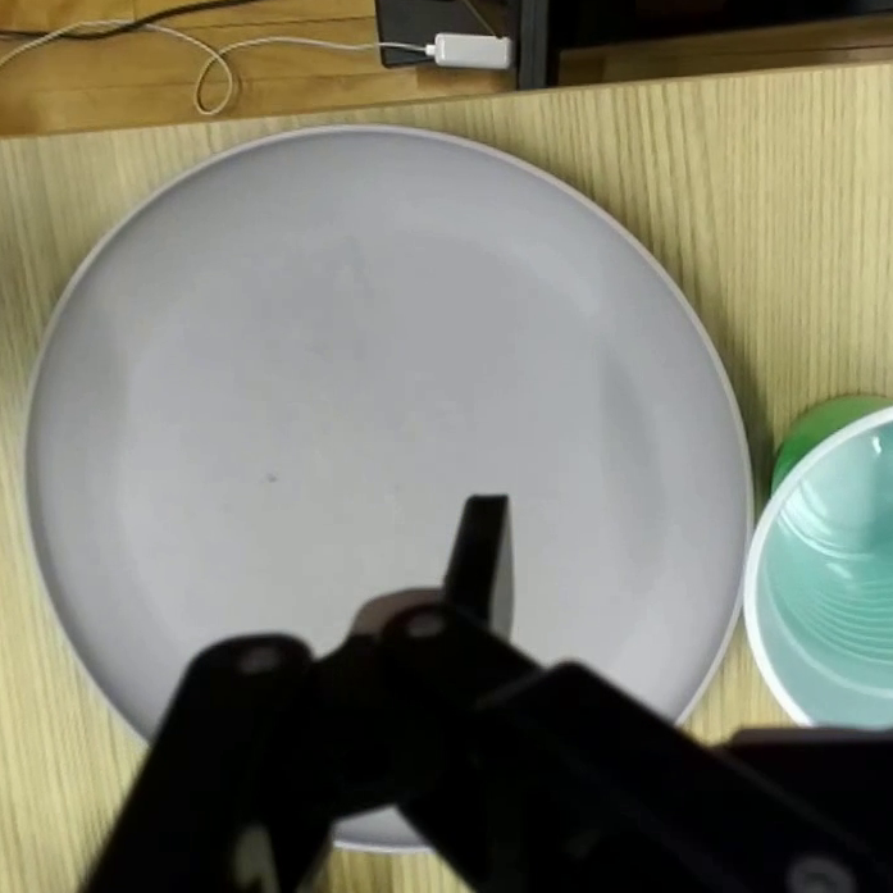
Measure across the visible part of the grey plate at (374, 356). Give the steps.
Physical size ≈ 25.7 cm
Edges: (25, 440), (740, 414)
Size in the image = √((740 − 25)² + (440 − 414)²) = 715 px
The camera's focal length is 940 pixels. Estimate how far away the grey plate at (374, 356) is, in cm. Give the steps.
Distance from the camera = focal length × physical size ÷ size in the image = 940 × 25.7 ÷ 715 = 33.8 cm
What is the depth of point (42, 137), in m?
0.33
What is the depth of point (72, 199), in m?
0.34
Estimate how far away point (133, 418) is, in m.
0.34
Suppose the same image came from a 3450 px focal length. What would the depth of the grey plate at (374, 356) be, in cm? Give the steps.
Distance from the camera = focal length × physical size ÷ size in the image = 3450 × 25.7 ÷ 715 = 124.0 cm
